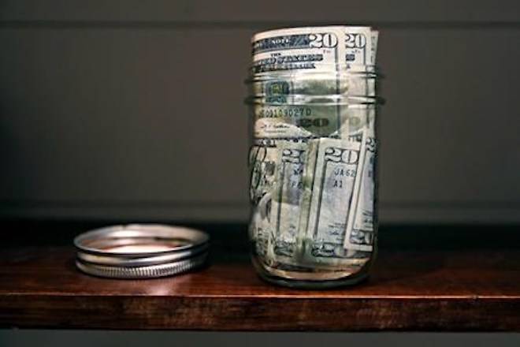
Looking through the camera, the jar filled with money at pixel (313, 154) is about 63.2cm away.
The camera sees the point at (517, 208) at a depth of 78.6cm.
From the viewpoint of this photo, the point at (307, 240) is 63.4cm away.
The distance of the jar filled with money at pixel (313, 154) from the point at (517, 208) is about 22.6cm.
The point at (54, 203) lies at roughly 79.8cm from the camera.
